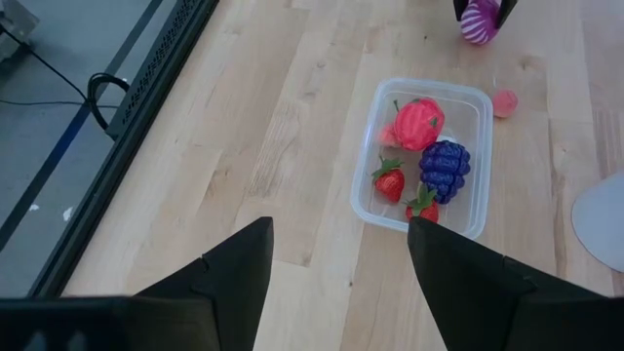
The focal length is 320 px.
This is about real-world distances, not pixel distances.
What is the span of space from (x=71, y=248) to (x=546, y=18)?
0.67 metres

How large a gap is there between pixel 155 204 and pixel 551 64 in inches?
20.82

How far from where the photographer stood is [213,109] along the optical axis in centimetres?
42.4

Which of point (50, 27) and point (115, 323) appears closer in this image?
point (115, 323)

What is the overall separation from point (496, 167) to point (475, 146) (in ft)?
0.11

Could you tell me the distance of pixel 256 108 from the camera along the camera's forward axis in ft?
1.38

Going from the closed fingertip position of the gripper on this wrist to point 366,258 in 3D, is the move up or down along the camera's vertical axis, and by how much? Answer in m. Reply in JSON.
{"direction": "down", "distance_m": 0.063}

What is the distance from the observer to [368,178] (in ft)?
1.07

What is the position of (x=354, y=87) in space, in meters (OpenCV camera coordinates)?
(0.053, -0.122, 0.419)

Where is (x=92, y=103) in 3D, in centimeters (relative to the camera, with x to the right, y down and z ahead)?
(-88.5, -30.0, 124.4)

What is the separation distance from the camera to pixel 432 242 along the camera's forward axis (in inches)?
3.46

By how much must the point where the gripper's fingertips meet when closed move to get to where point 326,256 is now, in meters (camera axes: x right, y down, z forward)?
(0.002, 0.062, 0.221)

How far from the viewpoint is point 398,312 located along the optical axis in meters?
0.30

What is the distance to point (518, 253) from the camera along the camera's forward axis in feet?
1.03

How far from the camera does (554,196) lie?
33.3 centimetres

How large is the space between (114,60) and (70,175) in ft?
2.29

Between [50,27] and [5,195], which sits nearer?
[5,195]

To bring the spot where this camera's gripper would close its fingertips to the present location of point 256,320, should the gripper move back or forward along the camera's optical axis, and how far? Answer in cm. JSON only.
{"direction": "back", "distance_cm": 2.3}

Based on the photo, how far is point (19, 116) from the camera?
5.183 feet

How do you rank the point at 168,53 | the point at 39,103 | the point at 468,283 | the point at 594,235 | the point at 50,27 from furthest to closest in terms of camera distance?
the point at 50,27
the point at 39,103
the point at 168,53
the point at 594,235
the point at 468,283

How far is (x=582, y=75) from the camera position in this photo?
1.292 ft

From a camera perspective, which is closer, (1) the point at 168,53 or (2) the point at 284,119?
(2) the point at 284,119

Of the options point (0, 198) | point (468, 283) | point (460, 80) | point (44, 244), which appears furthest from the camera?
point (0, 198)

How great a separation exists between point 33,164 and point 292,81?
64.55 inches

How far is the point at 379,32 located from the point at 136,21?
1.94m

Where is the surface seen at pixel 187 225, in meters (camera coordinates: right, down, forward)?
(-0.145, 0.053, 0.359)

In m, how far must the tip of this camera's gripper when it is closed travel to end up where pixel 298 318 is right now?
0.23
